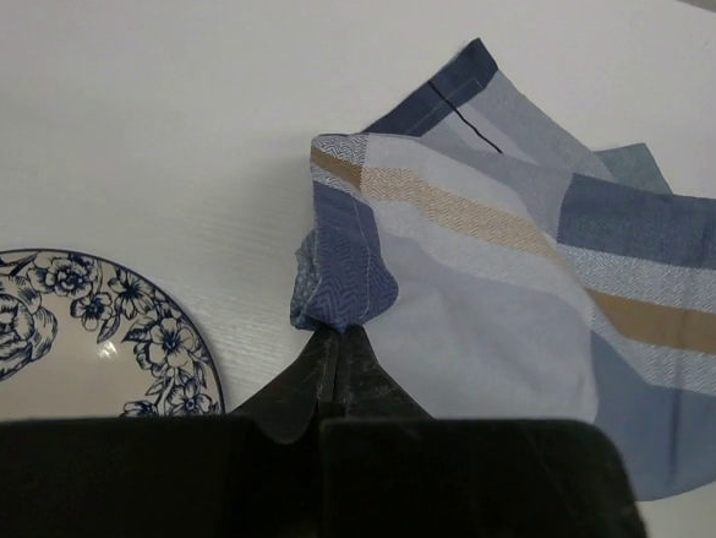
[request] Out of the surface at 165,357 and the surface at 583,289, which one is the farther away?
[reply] the surface at 583,289
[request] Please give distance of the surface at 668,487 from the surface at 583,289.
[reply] 13.6 cm
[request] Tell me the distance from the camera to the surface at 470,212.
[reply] 32.7 cm
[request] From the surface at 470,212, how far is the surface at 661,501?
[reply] 23.6 cm
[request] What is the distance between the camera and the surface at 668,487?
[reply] 29.8 cm
